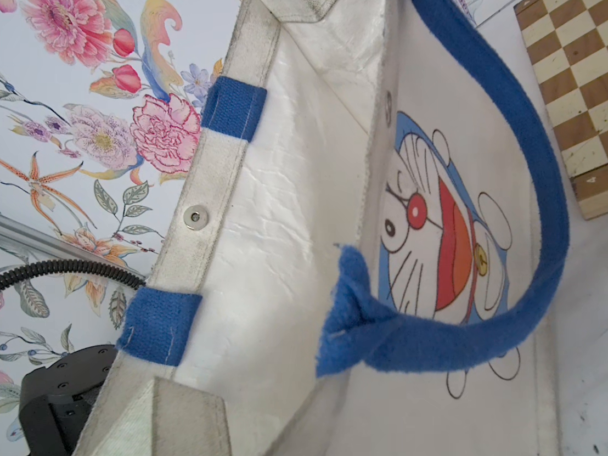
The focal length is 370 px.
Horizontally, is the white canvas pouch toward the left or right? right
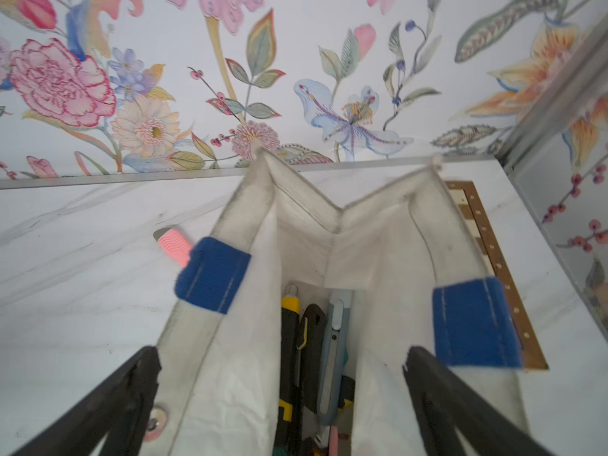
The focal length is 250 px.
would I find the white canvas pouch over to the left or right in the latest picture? left
